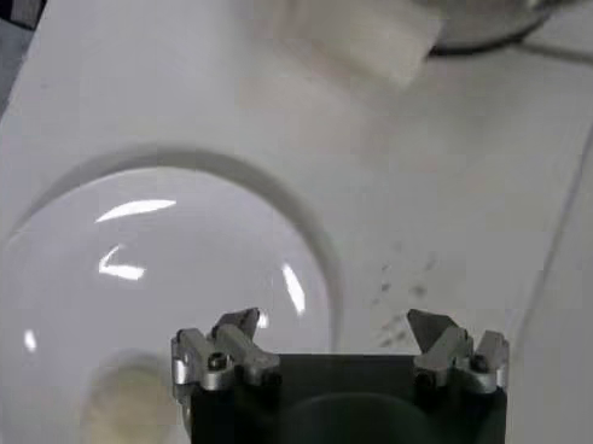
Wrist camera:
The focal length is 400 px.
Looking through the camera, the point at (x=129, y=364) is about 39.7 cm away.
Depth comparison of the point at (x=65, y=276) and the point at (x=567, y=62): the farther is the point at (x=567, y=62).
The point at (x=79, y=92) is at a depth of 38.0 cm.
